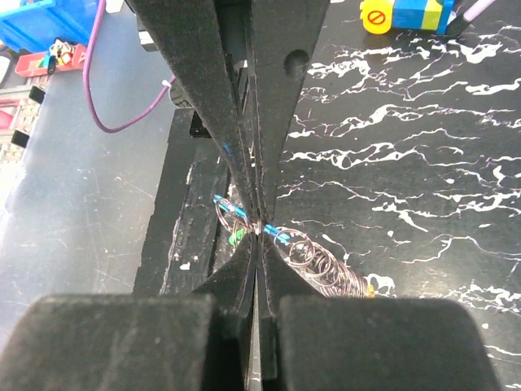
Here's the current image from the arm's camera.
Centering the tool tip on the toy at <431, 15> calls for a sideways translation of 215 millimeters to the right.
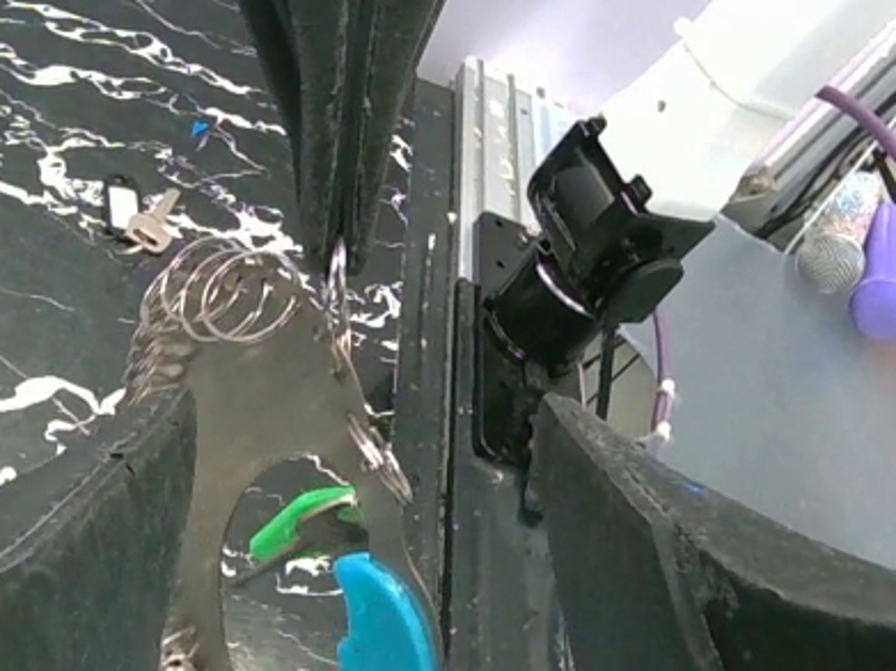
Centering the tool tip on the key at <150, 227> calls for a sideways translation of 120 millimeters to the left.
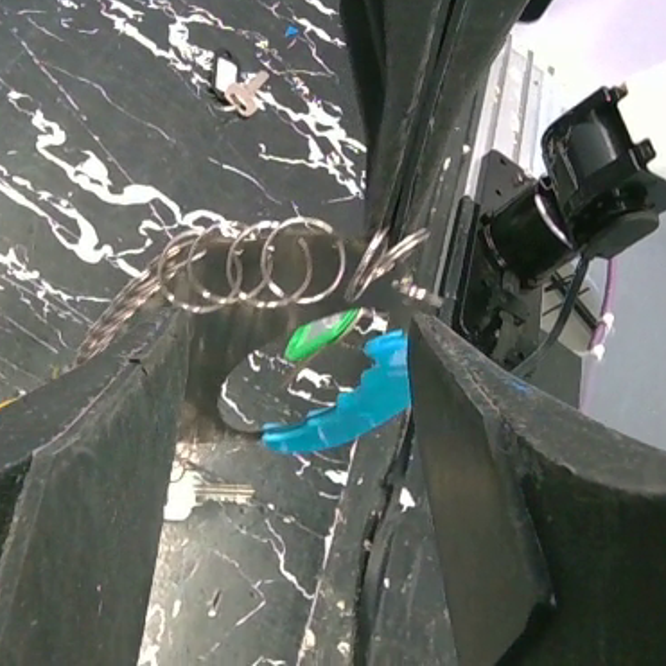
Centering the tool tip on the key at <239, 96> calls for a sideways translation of 43 millimeters to the left.
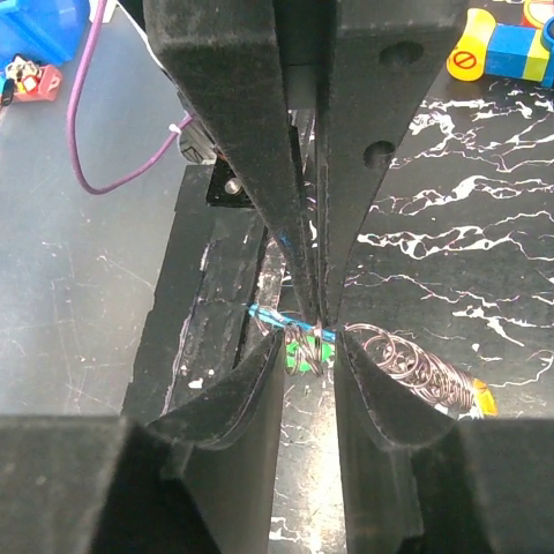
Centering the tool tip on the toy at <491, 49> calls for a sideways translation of 174 millimeters to the right.
